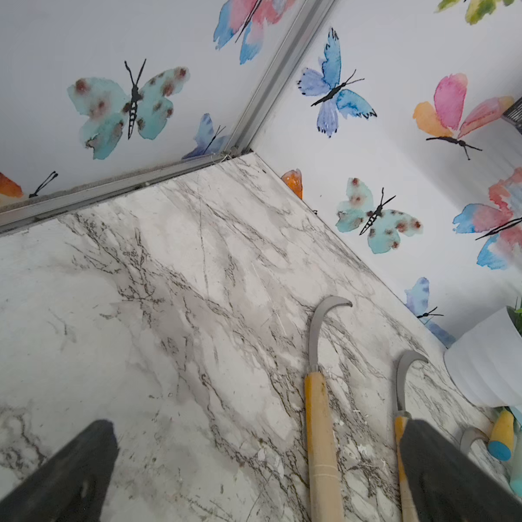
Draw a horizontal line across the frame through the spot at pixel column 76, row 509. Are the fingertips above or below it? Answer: The fingertips appear above the spot at pixel column 76, row 509 in the frame.
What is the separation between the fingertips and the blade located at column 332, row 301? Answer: The fingertips are 32.1 cm from the blade located at column 332, row 301.
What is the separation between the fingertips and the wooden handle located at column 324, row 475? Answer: The fingertips are 17.3 cm from the wooden handle located at column 324, row 475.
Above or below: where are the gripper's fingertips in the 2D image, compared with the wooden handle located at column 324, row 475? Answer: In the 2D image, the gripper's fingertips are above the wooden handle located at column 324, row 475.
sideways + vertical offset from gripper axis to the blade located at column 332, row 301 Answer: Aligning the claw with the blade located at column 332, row 301 in the tool frame takes 10.7 cm to the right and 13.2 cm down.
